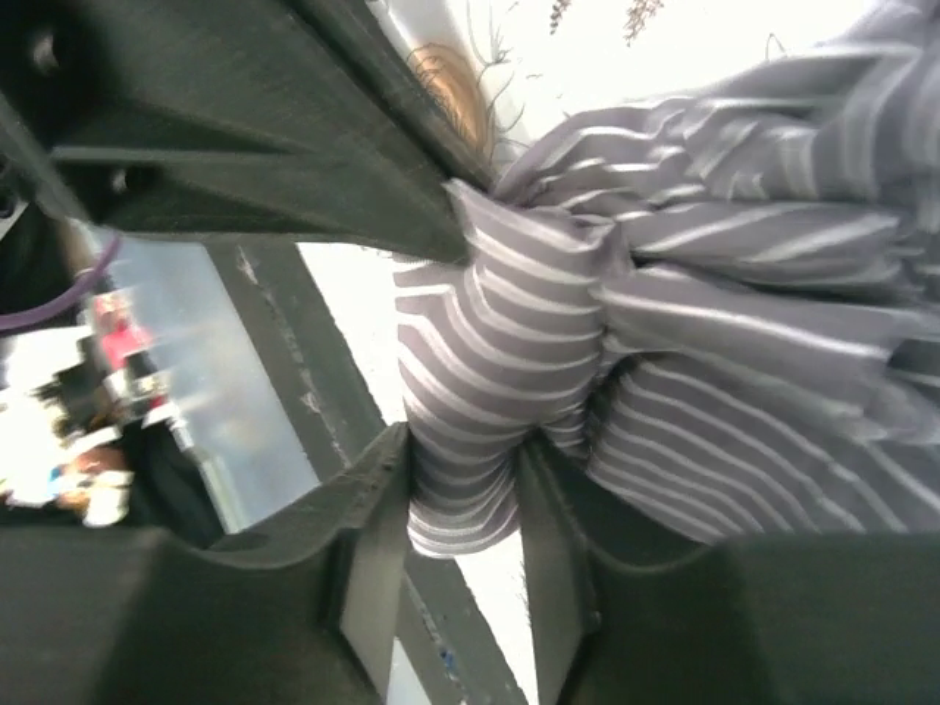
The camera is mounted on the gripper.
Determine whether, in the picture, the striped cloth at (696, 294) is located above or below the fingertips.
above

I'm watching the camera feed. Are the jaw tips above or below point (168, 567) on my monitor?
above

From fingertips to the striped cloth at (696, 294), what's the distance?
72 mm

